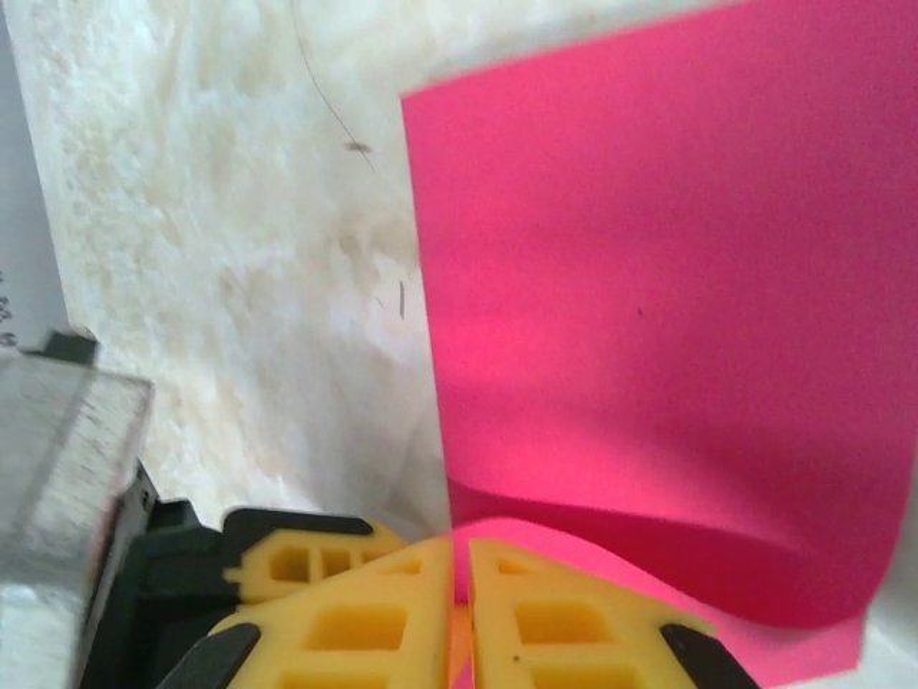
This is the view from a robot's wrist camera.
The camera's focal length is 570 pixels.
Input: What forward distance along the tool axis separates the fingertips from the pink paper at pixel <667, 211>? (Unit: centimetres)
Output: approximately 2.7 centimetres
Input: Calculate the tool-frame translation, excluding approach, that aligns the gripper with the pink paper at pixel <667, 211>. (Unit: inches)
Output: right: 1.4 inches / up: 2.1 inches
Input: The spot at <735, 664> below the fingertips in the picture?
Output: yes
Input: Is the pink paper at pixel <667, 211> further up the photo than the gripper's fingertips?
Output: yes
